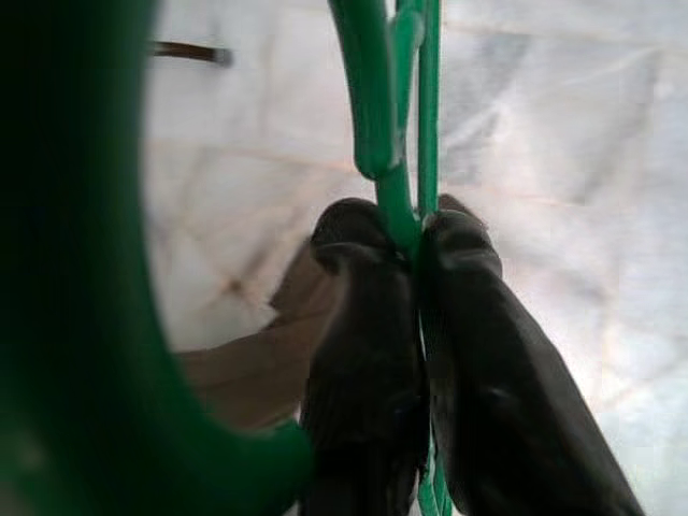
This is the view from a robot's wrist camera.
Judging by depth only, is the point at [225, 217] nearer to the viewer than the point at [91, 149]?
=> No
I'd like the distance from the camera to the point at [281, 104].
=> About 757 mm
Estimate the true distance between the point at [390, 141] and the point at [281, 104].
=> About 735 mm
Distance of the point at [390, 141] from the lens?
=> About 73 mm
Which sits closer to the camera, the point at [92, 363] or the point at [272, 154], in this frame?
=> The point at [92, 363]
